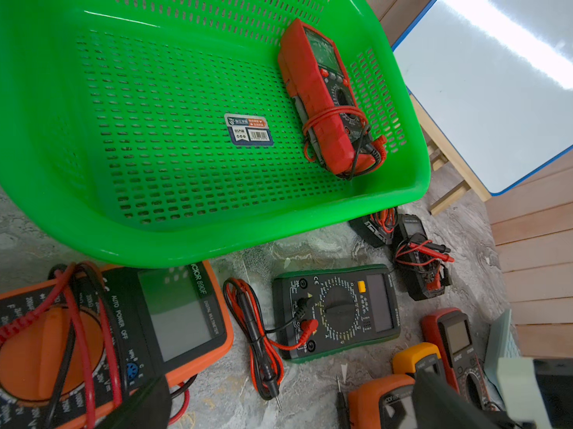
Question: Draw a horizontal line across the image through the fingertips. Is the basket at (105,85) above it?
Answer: yes

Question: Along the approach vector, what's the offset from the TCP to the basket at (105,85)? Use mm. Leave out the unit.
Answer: 187

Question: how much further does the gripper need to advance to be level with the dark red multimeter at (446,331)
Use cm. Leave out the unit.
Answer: 19.9

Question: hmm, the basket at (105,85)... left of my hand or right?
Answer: left

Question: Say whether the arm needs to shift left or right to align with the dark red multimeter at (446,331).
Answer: right

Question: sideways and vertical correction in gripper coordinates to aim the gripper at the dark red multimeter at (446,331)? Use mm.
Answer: 210 right, 178 down

